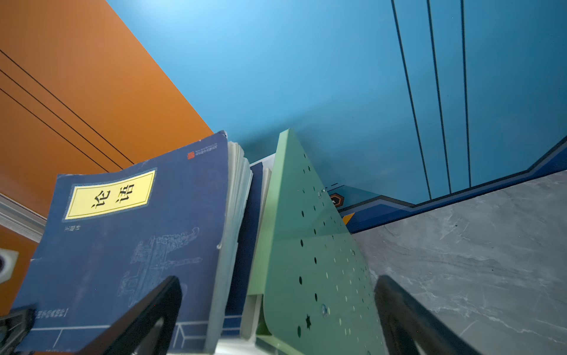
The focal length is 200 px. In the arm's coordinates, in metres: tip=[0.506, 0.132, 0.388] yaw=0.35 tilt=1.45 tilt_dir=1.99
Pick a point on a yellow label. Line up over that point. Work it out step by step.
Yellow label: pixel (110, 195)
Spot straight below the gripper: below the image
Offset right in the image ~ -0.148 m
Offset up in the image ~ 0.097 m
Image right, in the arm's axes = (cos(yaw), sin(yaw)) = (cos(0.35), sin(0.35)) = (0.939, 0.343)
Image up, in the arm's axes = (-sin(yaw), cos(yaw)) = (-0.343, 0.939)
Move = offset right * image right + offset up * image up = -0.148 * (0.939, 0.343) + 0.097 * (-0.343, 0.939) = (-0.172, 0.040) m
New position = tip + move = (0.506, 0.132) + (-0.172, 0.040) = (0.334, 0.172) m
Length of the move = sqrt((-0.172)**2 + 0.040**2) = 0.177 m
Lined up to begin with (within 0.02 m)? 0.177 >= 0.02, so no
